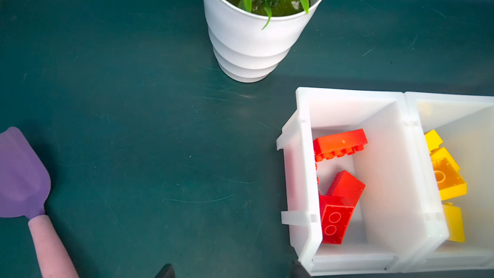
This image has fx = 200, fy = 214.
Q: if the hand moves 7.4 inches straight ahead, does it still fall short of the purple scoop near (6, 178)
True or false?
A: false
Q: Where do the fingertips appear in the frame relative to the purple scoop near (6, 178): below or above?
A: below
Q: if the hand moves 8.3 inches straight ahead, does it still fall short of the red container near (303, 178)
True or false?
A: false
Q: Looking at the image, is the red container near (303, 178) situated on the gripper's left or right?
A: right
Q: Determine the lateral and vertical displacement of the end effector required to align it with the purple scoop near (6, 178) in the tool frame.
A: left 0.25 meters, then down 0.03 meters
